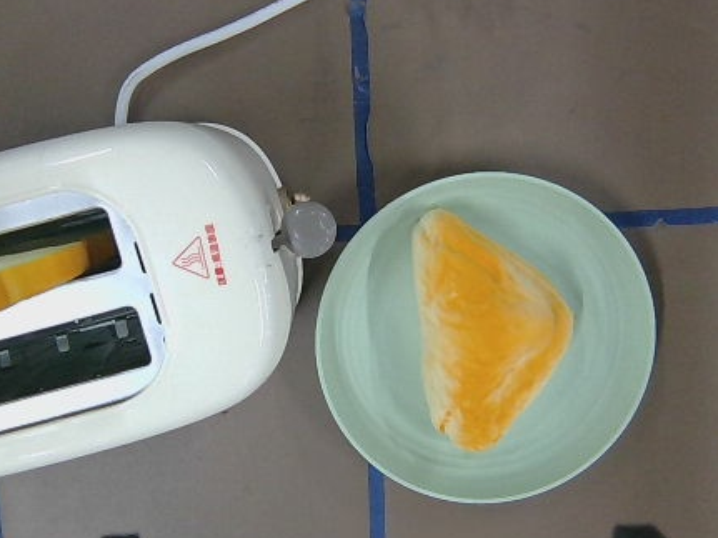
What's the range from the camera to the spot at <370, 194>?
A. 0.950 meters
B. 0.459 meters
B
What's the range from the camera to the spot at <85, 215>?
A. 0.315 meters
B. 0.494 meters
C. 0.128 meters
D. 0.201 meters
A
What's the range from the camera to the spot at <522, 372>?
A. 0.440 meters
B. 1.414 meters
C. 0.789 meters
A
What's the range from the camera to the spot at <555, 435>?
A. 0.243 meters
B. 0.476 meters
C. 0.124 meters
B
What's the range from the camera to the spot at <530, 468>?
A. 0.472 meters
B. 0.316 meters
A
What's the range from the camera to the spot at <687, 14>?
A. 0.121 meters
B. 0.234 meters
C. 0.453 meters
C
